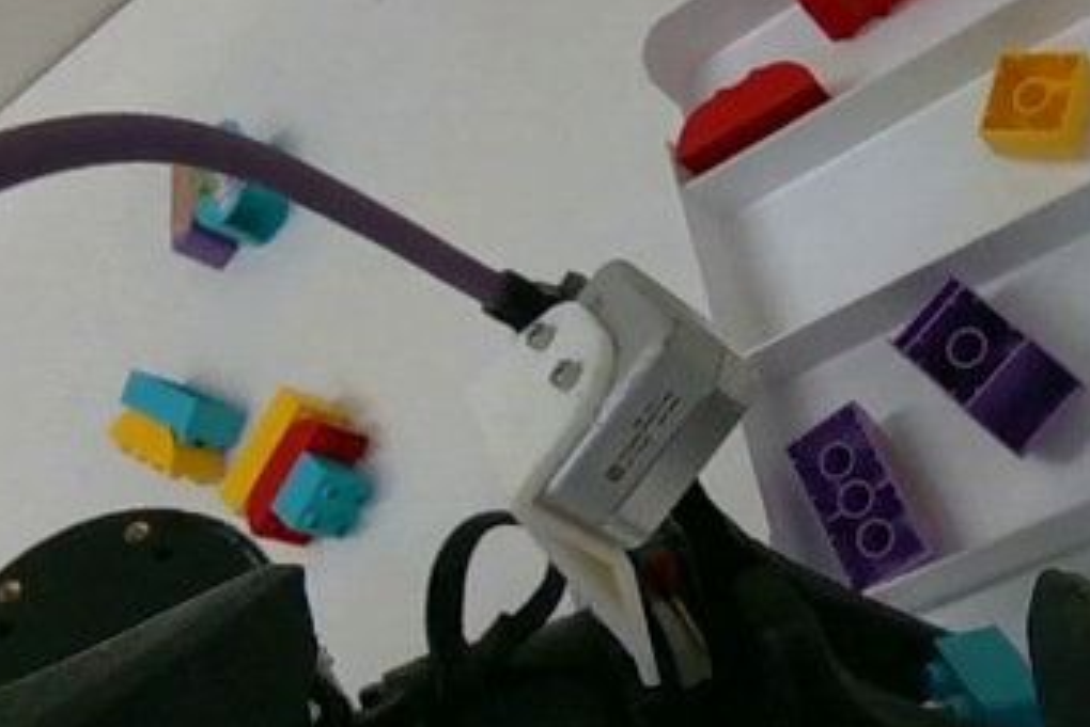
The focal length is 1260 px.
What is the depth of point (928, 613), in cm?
43.2
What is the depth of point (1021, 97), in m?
0.438
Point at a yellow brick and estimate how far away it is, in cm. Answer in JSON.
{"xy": [1040, 110], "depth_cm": 43.1}
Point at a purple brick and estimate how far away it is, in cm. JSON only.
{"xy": [960, 337], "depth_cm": 40.6}
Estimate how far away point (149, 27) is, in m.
0.796
